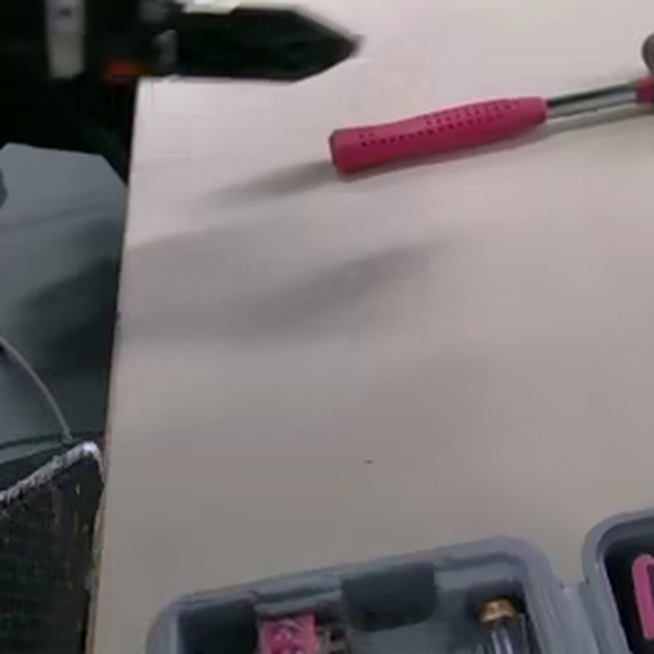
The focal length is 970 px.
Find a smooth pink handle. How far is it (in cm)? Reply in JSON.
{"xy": [474, 125], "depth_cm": 46.0}
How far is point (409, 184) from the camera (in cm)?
45.5
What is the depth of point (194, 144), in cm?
51.8
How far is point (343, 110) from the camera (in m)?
0.51
